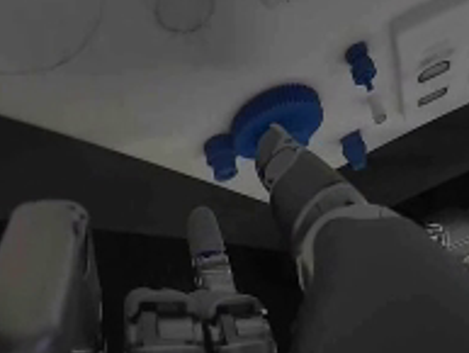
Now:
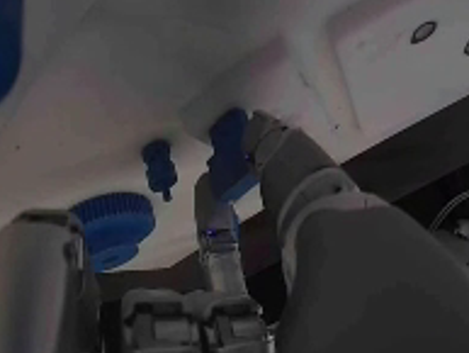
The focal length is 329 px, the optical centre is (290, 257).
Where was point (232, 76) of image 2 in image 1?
[436, 5]
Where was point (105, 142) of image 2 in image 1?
[338, 28]
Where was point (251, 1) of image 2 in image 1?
out of view
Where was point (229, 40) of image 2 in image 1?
out of view
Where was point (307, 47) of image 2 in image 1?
out of view
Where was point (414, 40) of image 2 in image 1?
out of view
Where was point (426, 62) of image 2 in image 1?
out of view
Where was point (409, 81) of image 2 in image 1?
out of view
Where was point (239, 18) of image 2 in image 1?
out of view
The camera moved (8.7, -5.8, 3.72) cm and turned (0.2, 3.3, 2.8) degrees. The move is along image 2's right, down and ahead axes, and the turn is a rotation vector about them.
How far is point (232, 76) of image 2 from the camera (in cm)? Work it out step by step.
Same point in image 1: (436, 5)
Lens distortion: too large to triangulate
Estimated depth ≈ 11.6 cm
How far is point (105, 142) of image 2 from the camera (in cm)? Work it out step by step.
Same point in image 1: (338, 28)
Lens distortion: too large to triangulate
Estimated depth ≈ 11.9 cm
